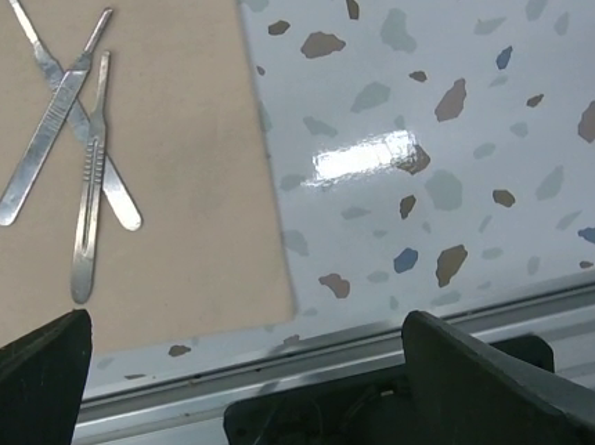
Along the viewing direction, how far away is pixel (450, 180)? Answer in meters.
Close to 0.300 meters.
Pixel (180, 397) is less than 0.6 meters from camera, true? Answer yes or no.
yes
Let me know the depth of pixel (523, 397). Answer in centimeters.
Estimated at 8.8 centimeters.
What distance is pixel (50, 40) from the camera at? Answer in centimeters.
It's about 25.6 centimeters away.
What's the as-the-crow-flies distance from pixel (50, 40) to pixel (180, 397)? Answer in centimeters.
roughly 21.1 centimeters
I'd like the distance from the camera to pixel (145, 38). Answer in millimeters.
About 260 millimeters.
